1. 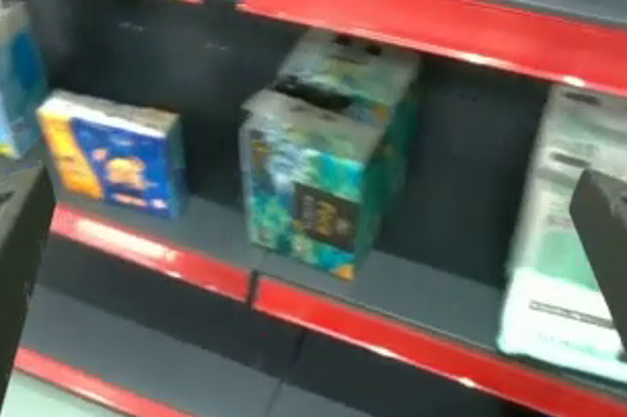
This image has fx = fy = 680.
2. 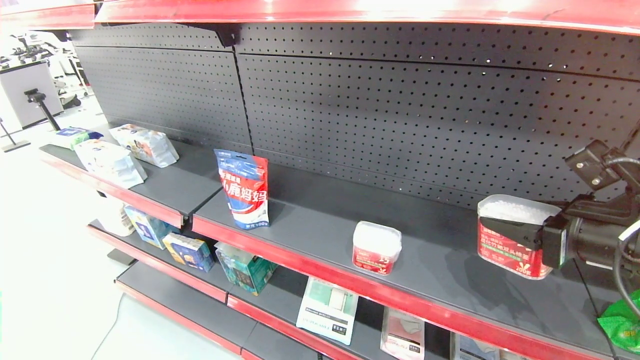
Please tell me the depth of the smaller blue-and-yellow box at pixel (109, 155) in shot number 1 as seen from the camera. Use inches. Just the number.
30.5
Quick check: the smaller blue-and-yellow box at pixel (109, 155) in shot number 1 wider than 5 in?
Yes.
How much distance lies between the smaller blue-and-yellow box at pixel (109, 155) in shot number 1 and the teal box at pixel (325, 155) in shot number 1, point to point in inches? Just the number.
10.6
